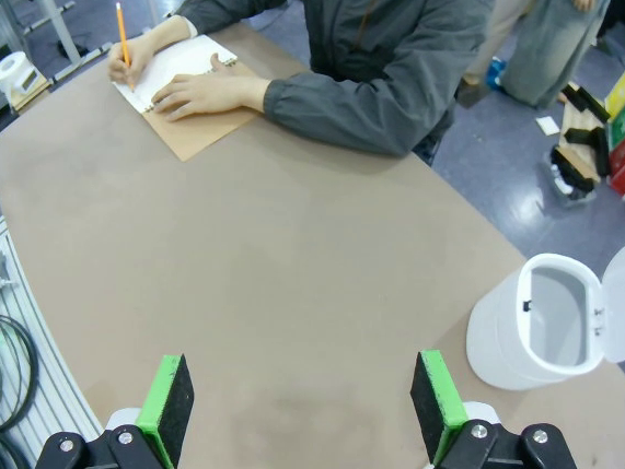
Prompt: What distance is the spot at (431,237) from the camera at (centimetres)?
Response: 54

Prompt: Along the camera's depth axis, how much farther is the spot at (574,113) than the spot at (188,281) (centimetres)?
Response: 143

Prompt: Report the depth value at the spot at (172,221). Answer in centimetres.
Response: 54

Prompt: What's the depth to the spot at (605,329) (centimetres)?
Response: 34

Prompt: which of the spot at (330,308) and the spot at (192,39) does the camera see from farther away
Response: spot at (192,39)

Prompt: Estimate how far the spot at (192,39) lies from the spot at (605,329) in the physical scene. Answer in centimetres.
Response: 85

